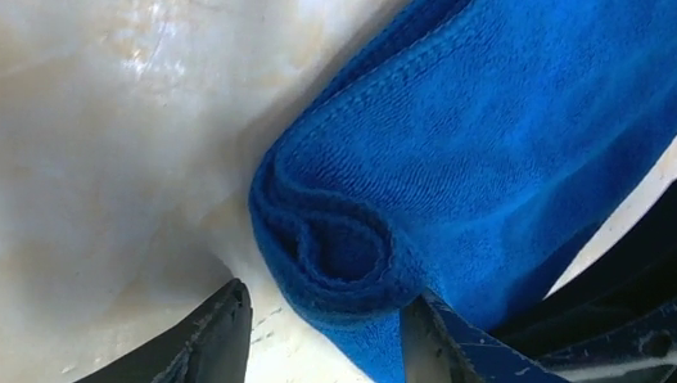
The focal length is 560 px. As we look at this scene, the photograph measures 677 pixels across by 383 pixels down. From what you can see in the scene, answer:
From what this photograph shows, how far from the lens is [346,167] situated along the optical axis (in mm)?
147

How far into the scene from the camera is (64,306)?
118 millimetres

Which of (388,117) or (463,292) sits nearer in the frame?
(388,117)

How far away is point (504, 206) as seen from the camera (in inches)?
7.30

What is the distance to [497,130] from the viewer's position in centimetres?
17.5

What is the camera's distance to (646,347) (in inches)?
7.05

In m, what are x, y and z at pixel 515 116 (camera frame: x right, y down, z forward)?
(0.055, -0.023, 0.177)

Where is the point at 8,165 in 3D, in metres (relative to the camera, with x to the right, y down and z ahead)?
(-0.061, -0.005, 0.101)

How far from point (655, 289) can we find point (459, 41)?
11.6 centimetres

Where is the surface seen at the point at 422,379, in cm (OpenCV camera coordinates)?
(1.6, 3.7, 10.7)

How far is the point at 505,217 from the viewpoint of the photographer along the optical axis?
191 millimetres

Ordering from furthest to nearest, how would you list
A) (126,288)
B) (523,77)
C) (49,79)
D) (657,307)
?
(657,307) > (523,77) > (126,288) > (49,79)

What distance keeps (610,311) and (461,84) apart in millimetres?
104

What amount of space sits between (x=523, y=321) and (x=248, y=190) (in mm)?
129

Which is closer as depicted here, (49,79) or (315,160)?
(49,79)

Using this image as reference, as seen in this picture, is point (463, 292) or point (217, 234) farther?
point (463, 292)

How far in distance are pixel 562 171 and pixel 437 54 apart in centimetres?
8.0

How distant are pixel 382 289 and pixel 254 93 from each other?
0.058m

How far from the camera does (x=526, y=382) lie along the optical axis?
0.080 metres

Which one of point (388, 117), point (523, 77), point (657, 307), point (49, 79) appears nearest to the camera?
point (49, 79)

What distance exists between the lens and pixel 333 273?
143 millimetres

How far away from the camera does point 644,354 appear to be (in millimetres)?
178

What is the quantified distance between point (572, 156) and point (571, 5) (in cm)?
5.4
